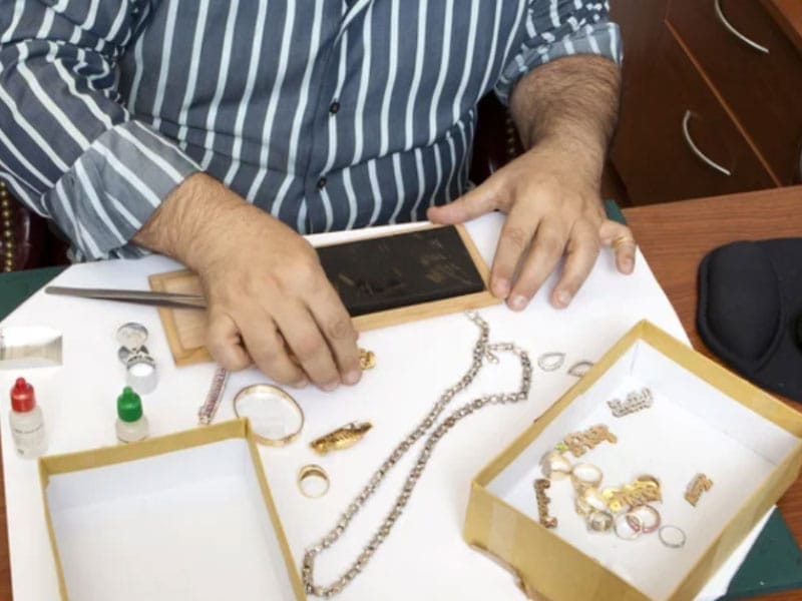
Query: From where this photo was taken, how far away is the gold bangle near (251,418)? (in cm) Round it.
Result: Around 148 centimeters
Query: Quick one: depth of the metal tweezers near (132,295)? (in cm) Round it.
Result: Around 156 centimeters
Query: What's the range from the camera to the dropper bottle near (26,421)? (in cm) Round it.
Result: Around 143 centimeters
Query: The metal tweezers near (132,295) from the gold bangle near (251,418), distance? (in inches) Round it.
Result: Around 7 inches
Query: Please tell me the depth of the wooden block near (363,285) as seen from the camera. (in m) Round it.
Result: Around 1.59 meters
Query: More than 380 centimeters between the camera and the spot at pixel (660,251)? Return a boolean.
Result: False
